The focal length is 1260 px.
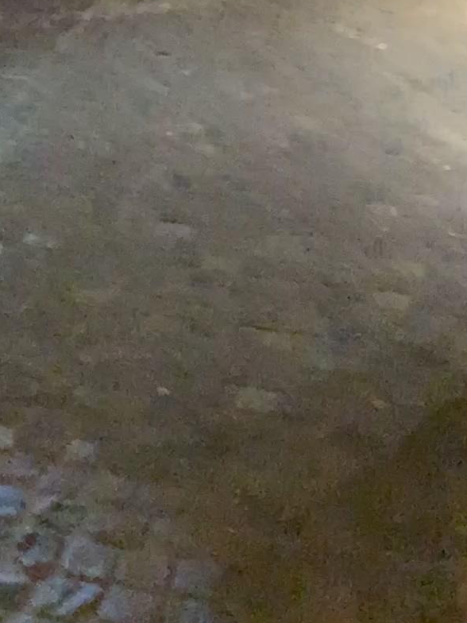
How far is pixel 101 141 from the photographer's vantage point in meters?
4.34

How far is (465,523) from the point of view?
2.42 m

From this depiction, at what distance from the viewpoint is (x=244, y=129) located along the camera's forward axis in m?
4.57

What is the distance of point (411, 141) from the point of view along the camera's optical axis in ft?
14.9

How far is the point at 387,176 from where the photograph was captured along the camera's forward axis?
4.18 meters

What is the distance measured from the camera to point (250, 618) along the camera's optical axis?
6.99 ft

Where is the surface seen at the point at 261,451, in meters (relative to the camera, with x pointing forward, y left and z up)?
(2.61, -0.06, -0.28)

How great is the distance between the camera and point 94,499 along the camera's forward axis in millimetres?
2412

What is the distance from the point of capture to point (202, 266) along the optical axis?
11.3ft

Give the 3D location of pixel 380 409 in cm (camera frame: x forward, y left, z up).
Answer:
(280, -32, -21)

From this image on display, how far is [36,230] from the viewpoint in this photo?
3566mm

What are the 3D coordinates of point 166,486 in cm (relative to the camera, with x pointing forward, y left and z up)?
(247, 13, -34)
